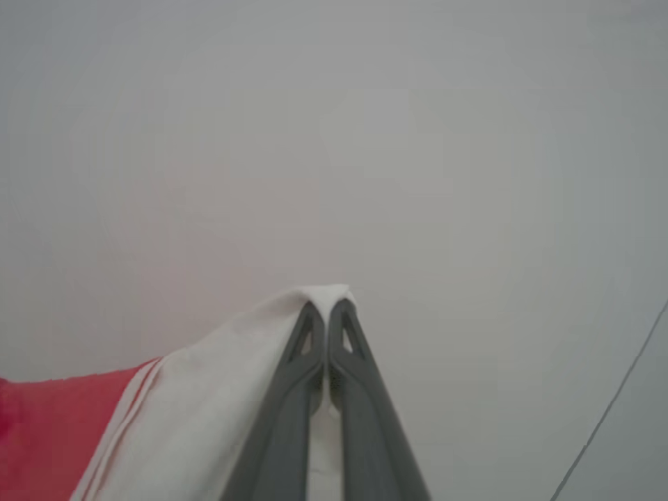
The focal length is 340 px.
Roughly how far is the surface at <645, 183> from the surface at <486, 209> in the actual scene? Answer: 0.164 metres
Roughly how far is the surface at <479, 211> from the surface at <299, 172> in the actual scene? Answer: 0.192 metres
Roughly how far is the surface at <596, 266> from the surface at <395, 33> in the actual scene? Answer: 0.321 metres
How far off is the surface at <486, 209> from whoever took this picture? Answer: 0.367 metres
